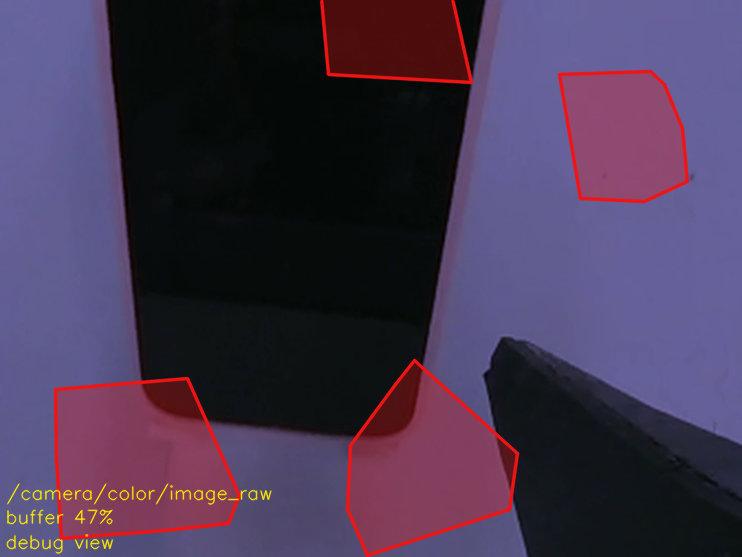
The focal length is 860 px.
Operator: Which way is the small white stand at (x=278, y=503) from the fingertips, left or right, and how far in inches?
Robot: 0.4 inches right.
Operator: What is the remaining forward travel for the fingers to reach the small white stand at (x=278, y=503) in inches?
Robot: Roughly 1.1 inches.
